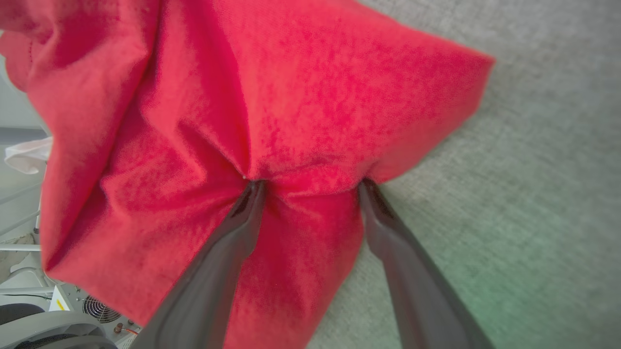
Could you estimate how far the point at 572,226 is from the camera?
0.062m

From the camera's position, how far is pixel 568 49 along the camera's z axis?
0.179 ft
